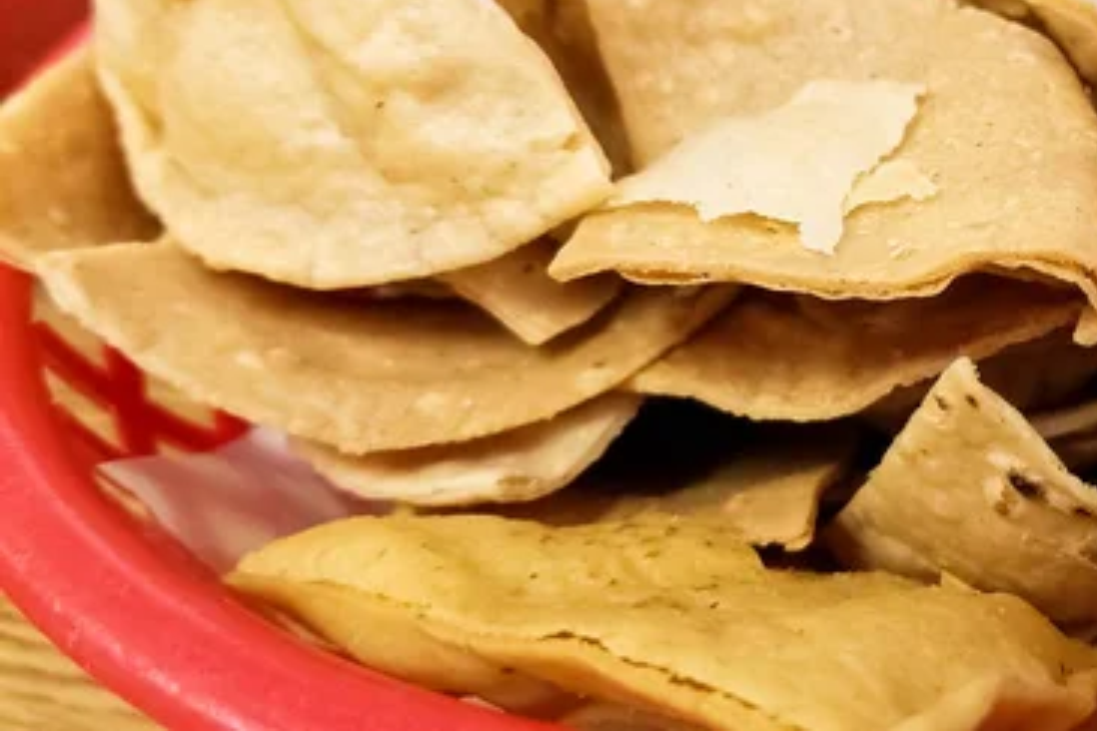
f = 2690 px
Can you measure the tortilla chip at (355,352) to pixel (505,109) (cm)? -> Approximately 3.7cm.
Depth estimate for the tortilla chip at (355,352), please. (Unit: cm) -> Approximately 32.3cm.
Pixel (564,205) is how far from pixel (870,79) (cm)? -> Approximately 4.2cm.
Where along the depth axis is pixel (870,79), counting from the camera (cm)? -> Approximately 32.2cm.
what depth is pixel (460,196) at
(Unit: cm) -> Approximately 31.1cm.
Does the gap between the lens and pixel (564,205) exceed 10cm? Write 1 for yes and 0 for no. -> 1
